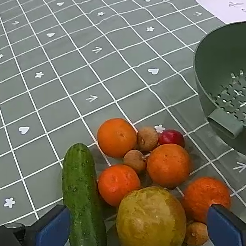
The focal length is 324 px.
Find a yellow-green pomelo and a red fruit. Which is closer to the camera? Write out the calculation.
Yellow-green pomelo: pixel (151, 222), depth: about 26.2 cm
Red fruit: pixel (171, 138), depth: about 35.3 cm
Comparison: 26.2 < 35.3
Closer to the camera: yellow-green pomelo
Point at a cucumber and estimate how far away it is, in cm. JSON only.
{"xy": [84, 209], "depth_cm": 29.7}
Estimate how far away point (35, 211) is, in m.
0.33
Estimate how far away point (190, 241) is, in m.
0.29
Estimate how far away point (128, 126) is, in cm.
35.7
